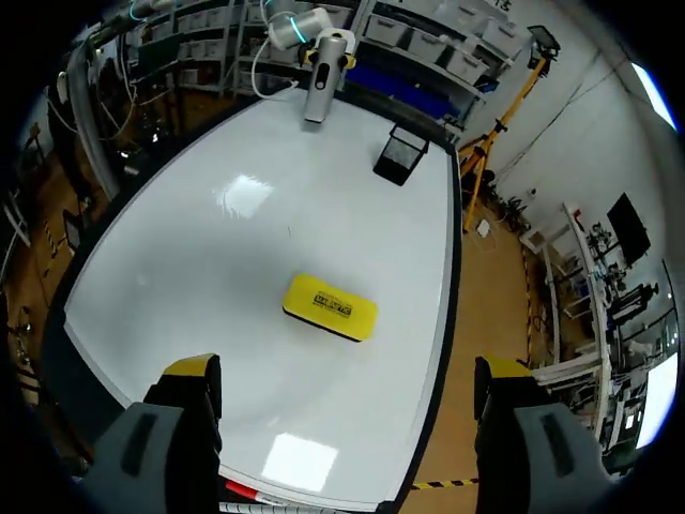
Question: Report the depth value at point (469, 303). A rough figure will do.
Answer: 1.37 m.

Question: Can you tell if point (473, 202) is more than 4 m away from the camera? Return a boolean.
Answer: False

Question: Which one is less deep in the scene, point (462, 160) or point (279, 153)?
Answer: Point (279, 153).

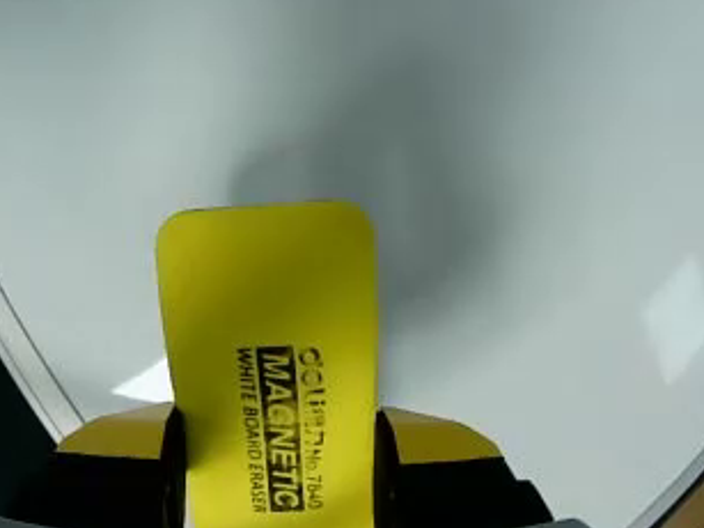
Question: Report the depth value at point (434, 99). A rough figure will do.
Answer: 0.17 m.

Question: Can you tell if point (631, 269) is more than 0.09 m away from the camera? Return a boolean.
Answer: True

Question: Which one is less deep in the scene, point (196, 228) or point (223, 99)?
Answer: Point (196, 228).

